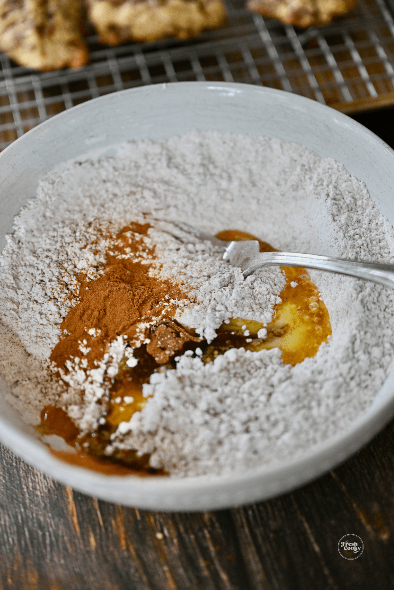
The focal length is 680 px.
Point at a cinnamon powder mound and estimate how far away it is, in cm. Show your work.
Pixel: (123, 306)
Endpoints: (63, 368), (153, 249)
Size in the image = √((153 − 63)² + (368 − 249)²) = 149 px
Actual size ≈ 7.7 cm
Depth = focal length × actual size ÷ size in the image = 680 × 7.7 ÷ 149 = 35.1 cm
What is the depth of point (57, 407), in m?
0.325
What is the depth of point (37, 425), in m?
0.317
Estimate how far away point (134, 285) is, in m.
0.361
